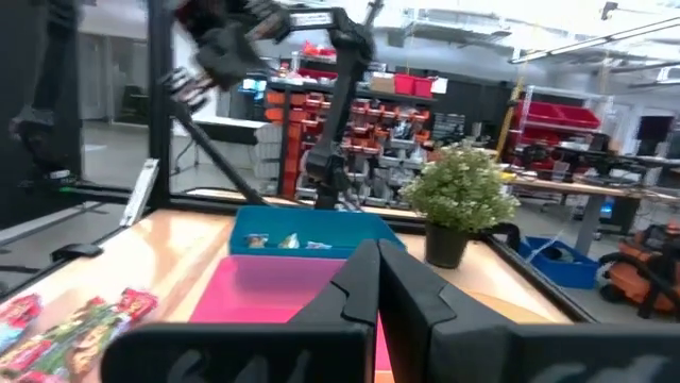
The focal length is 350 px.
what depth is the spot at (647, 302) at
2.01 m
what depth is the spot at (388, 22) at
3.96 m
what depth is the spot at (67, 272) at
0.46 m
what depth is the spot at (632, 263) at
2.10 m
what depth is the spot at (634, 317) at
2.06 m
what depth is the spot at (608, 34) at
3.83 m
